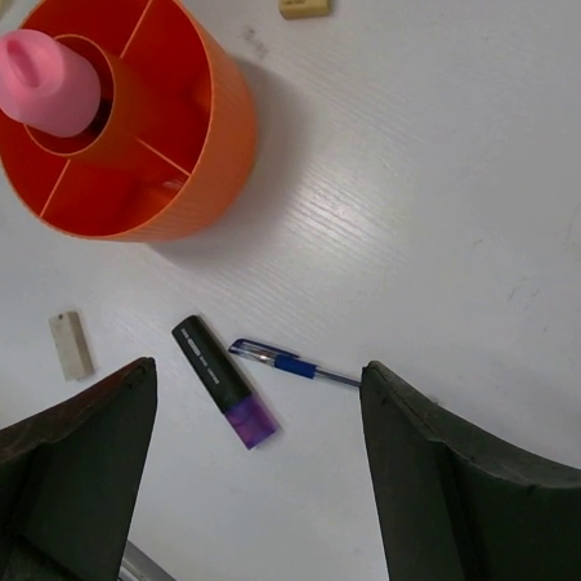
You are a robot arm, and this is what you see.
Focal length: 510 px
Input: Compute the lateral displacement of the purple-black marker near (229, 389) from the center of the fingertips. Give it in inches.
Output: Taken left-right from the claw, the purple-black marker near (229, 389) is located 1.1 in left.
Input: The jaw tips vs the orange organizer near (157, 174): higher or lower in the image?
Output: The jaw tips are lower in the image.
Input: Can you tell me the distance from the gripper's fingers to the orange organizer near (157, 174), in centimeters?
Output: Right now, the orange organizer near (157, 174) is 22.5 cm from the gripper tips.
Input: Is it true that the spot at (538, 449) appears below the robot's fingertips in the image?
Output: Yes.
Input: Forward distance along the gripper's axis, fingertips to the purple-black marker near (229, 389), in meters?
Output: The approach-axis offset between the TCP and the purple-black marker near (229, 389) is 0.106 m.
